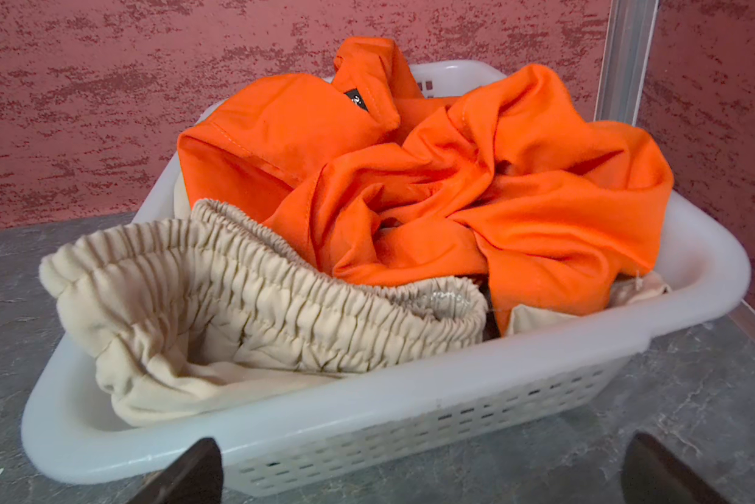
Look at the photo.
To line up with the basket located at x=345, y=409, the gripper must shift left.
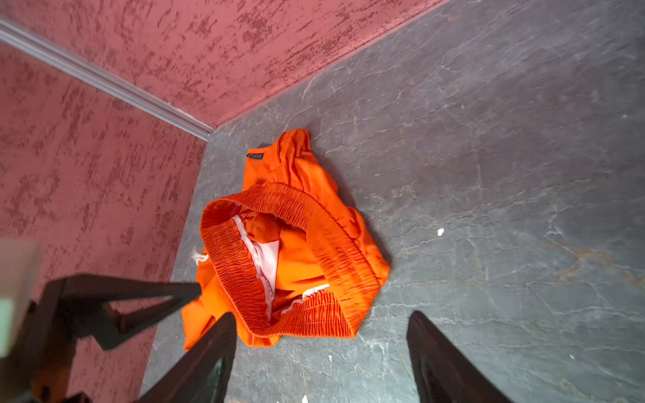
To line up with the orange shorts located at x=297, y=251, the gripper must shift left.
